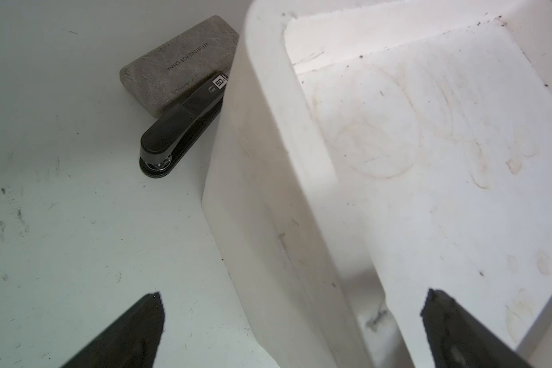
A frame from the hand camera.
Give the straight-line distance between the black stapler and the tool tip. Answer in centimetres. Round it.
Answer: 25 cm.
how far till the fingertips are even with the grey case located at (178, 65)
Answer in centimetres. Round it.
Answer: 29 cm.
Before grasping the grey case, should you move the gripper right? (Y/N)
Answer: N.
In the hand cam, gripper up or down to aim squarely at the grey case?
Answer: Up.
